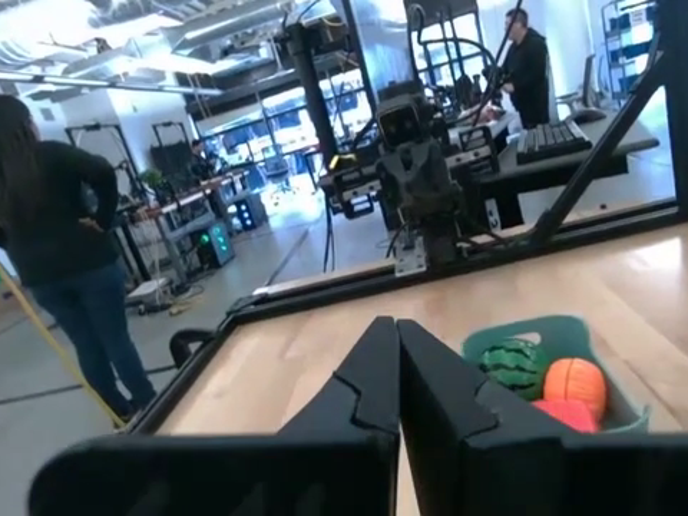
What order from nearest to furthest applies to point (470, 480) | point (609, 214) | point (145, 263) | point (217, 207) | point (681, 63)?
point (470, 480) → point (681, 63) → point (609, 214) → point (145, 263) → point (217, 207)

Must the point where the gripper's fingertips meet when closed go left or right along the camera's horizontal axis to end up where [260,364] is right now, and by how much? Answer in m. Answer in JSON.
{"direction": "left", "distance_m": 0.125}

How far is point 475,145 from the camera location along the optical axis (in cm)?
50.3

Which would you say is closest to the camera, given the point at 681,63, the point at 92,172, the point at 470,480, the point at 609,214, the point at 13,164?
the point at 470,480

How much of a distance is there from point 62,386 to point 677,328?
365.8cm

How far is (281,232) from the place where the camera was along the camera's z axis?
5137mm

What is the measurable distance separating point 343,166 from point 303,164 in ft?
15.13

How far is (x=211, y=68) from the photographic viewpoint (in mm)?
5124

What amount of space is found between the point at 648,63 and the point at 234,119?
491.7 cm

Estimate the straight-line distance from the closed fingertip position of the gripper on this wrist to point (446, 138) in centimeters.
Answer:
46.7

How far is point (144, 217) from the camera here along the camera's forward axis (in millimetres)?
4417

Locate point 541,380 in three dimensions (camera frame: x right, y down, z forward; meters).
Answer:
(0.148, 0.092, 0.341)

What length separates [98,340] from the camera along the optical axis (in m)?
2.17

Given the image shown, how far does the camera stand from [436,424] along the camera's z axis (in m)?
0.07

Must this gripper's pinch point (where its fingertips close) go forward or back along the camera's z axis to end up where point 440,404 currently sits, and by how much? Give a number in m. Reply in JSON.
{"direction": "back", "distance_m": 0.040}

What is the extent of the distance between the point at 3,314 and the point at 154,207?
246.5cm

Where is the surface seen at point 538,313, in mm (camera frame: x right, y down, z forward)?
(226, 64, 531)

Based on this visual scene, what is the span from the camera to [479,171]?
0.50m

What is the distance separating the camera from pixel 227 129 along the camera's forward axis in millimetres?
5026

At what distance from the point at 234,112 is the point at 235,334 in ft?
15.68

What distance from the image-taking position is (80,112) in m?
4.88

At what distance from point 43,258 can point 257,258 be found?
2845 mm

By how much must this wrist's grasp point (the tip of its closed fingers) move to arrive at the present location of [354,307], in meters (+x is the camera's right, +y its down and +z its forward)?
(0.003, 0.056, 0.609)

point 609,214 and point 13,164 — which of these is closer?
point 609,214

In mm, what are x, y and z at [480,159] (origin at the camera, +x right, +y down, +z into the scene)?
(148, -106, 499)

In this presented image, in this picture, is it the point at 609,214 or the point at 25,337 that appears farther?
the point at 25,337

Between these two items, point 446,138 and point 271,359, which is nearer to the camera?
point 446,138
